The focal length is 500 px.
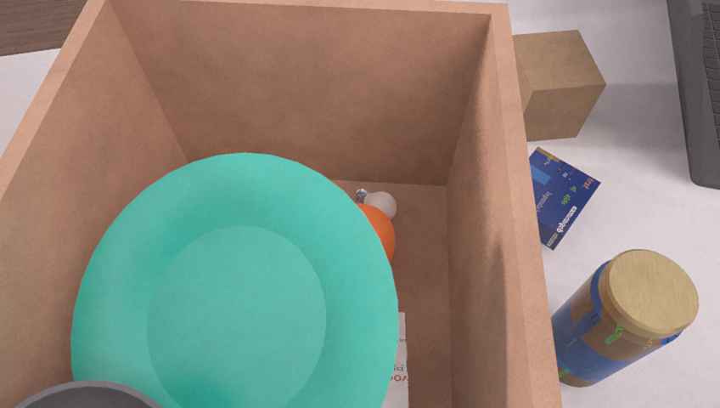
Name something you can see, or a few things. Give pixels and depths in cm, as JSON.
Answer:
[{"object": "plate", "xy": [240, 292], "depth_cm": 29.7}, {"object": "jar", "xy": [621, 315], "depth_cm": 31.4}, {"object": "box", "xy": [555, 83], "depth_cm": 50.3}]

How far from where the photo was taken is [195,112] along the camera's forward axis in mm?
463

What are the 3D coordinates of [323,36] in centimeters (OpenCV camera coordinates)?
(-2.8, -12.6, 37.9)

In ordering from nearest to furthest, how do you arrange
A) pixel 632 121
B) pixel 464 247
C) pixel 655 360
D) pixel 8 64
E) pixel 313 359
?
pixel 313 359, pixel 464 247, pixel 655 360, pixel 632 121, pixel 8 64

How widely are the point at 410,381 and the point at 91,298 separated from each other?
0.260 m

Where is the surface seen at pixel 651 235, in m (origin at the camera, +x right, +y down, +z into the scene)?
(0.296, 0.031, 0.509)

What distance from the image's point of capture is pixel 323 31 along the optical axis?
0.375m

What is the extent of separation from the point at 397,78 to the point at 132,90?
21.5 cm

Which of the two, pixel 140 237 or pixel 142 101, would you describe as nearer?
pixel 140 237

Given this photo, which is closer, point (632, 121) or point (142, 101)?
point (142, 101)

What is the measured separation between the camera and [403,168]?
515mm

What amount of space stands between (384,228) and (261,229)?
0.519 ft

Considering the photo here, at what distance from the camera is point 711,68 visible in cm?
61.7

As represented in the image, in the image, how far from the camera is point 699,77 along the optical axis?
1.405 ft

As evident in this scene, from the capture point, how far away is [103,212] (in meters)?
0.373

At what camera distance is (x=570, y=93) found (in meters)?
0.510

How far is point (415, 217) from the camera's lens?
51.7 centimetres

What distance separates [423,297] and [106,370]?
0.273 meters
